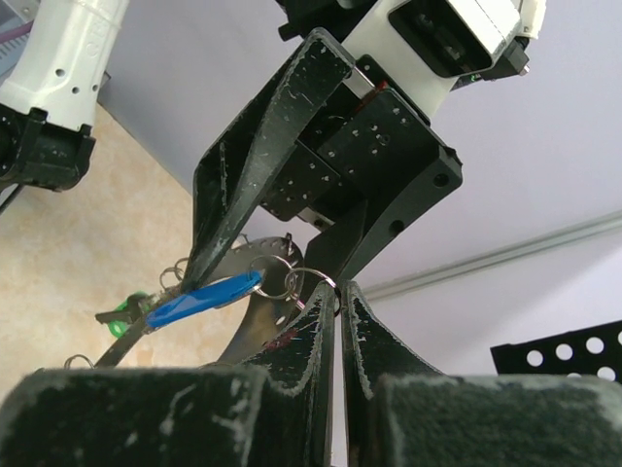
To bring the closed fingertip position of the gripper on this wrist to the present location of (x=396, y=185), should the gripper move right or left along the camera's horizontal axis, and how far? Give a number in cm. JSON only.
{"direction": "right", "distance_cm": 3.3}

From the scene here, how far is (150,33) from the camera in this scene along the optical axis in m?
0.66

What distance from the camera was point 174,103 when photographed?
0.75 metres

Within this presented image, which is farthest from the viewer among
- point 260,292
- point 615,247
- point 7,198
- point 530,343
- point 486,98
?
point 615,247

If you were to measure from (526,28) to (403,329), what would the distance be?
88.4cm

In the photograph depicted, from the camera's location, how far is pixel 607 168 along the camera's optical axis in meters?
0.77

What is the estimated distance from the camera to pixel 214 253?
0.587ft

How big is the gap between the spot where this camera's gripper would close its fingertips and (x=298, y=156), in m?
0.10

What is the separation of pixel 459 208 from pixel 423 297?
257mm

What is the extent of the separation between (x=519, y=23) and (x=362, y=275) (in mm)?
900

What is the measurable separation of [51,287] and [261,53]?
0.44 meters

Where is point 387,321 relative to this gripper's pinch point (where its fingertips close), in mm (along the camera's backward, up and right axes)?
(-876, -196, 179)

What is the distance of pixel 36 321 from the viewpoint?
0.50 meters

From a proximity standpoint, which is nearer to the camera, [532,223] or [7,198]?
[7,198]

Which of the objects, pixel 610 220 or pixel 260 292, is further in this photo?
pixel 610 220

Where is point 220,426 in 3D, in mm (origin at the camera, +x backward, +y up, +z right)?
(-32, -14, -7)

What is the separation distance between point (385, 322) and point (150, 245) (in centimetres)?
59.1

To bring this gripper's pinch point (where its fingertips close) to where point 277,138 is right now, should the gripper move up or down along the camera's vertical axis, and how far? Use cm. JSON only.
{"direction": "up", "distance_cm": 6.2}

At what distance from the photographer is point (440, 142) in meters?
0.20

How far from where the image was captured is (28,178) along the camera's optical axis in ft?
1.36

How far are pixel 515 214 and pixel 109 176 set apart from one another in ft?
2.54

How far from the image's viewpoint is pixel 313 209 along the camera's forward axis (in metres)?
0.25

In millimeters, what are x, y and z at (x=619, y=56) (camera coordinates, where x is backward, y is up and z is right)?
(-621, 282, 492)

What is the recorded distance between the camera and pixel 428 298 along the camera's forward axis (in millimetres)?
1004

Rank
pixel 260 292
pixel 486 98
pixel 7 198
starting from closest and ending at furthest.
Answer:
pixel 260 292
pixel 7 198
pixel 486 98

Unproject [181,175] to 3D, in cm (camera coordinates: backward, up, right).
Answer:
(-85.3, 11.3, -25.2)

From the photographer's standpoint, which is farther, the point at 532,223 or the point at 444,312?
the point at 444,312
